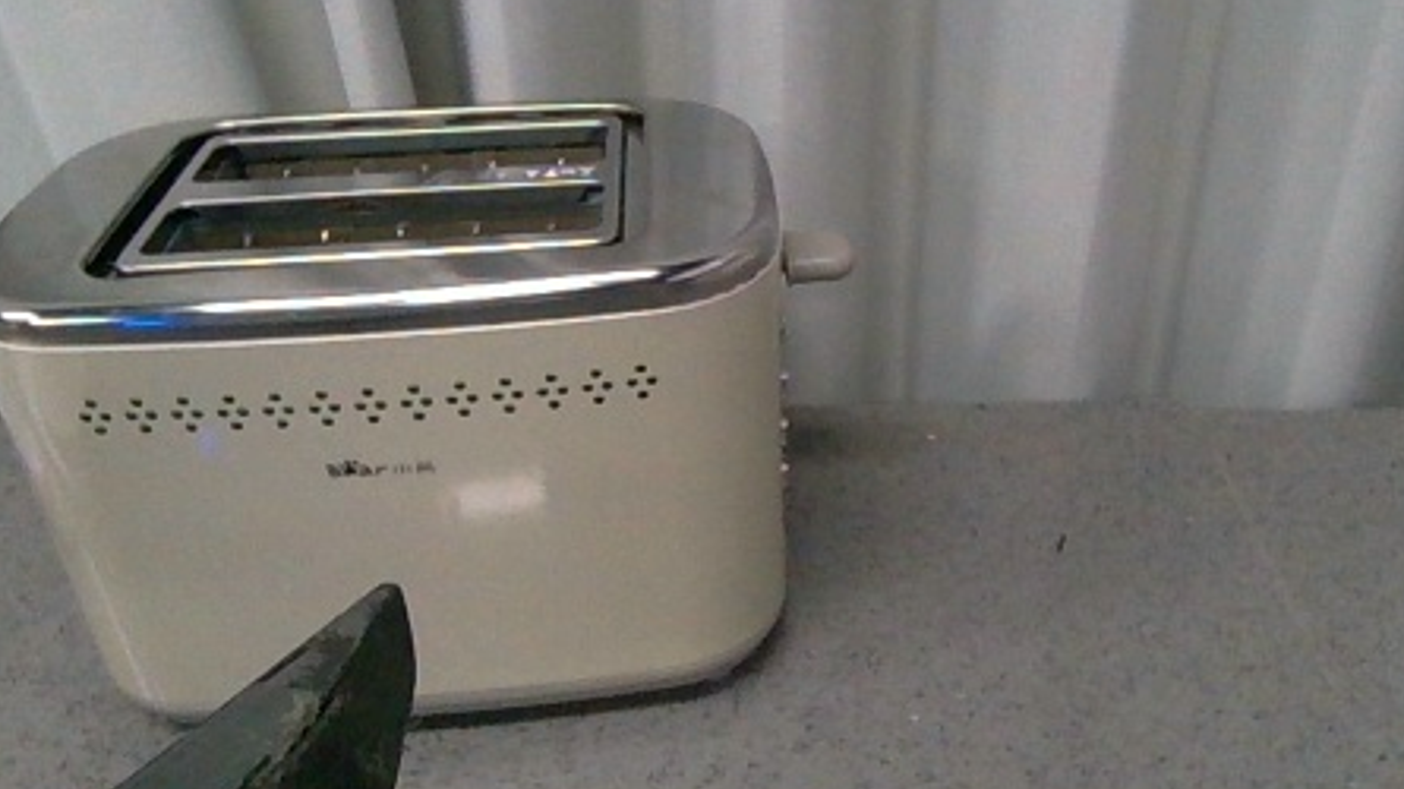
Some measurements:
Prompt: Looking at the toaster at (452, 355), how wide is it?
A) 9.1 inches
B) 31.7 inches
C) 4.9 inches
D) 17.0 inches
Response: A)

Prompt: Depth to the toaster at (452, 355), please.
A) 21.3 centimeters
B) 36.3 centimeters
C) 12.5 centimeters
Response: B)

